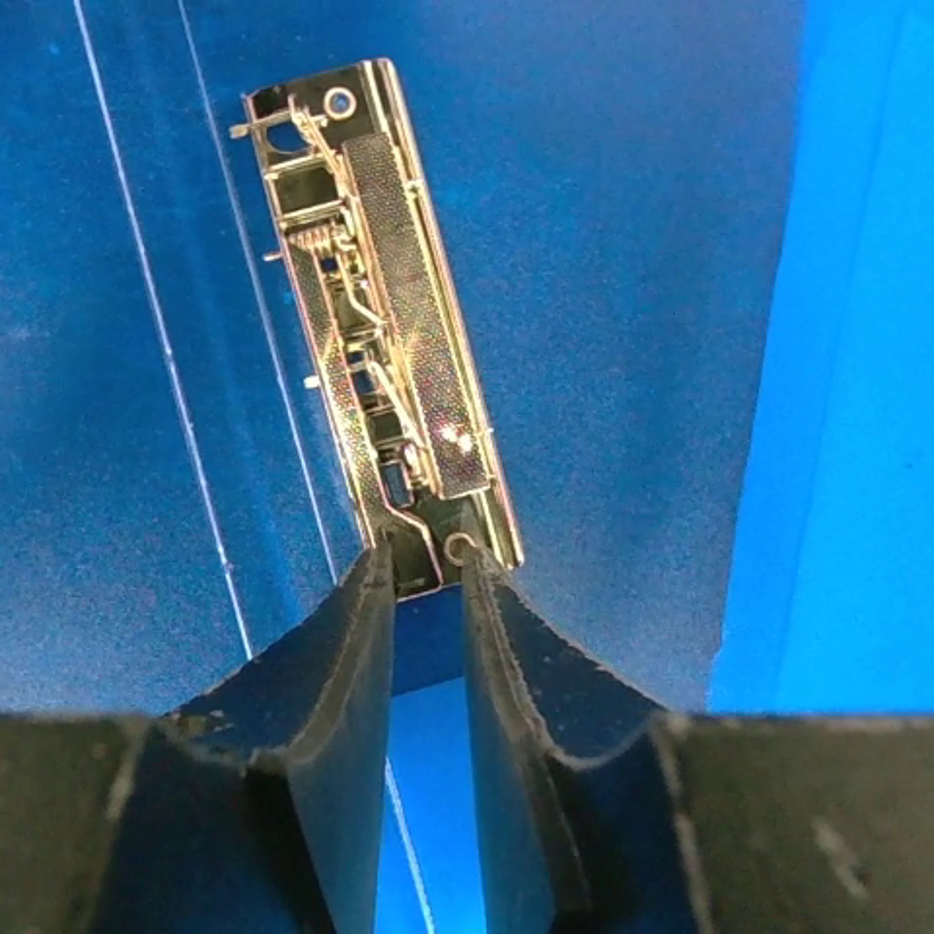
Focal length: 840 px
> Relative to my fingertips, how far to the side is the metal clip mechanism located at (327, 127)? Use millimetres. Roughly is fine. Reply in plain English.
19 millimetres left, roughly.
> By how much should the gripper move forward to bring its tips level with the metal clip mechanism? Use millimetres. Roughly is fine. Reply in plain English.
Around 64 millimetres forward.
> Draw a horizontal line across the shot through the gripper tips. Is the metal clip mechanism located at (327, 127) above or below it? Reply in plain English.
In the shot, the metal clip mechanism located at (327, 127) is above the gripper tips.
